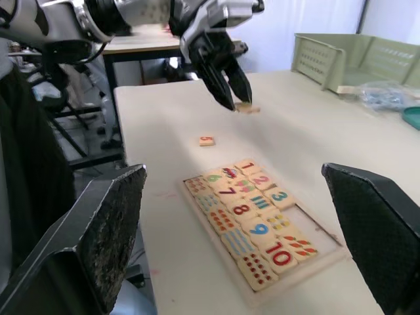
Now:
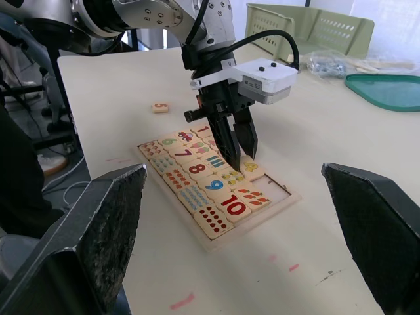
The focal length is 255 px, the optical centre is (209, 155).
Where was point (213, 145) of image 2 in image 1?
[258, 184]
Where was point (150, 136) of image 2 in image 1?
[195, 171]
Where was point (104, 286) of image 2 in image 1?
on the gripper
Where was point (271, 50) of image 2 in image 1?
[319, 80]
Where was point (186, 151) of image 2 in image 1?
[230, 189]
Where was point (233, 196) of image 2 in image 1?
[278, 243]
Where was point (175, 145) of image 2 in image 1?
[220, 182]
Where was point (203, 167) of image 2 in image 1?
[247, 208]
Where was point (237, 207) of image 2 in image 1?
[283, 256]
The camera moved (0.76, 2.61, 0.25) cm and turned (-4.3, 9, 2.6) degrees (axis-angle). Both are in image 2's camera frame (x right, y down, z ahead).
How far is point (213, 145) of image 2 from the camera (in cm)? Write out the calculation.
In image 1: (258, 184)
Lens distortion: small
Without the rotation = (258, 184) rotated by (4.3, -9, -2.6) degrees = (218, 163)
Disparity in y = 163 - 145 = 18 px
Pixels from centre = 163 - 155 = 8 px
Depth = (focal length * move down - pixels from centre * move ahead) / disparity = (255 * 2.61 - 8 * 0.25) / 18 = (665.55 - 2) / 18 = 663.55 / 18 = 36.9 cm
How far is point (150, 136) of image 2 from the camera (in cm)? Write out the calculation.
In image 1: (195, 171)
Lens distortion: small
Without the rotation = (195, 171) rotated by (4.3, -9, -2.6) degrees = (155, 153)
Disparity in y = 153 - 136 = 17 px
Pixels from centre = 153 - 155 = -2 px
Depth = (focal length * move down - pixels from centre * move ahead) / disparity = (255 * 2.61 - (-2) * 0.25) / 17 = (665.55 - (-0.5)) / 17 = 666.05 / 17 = 39.2 cm
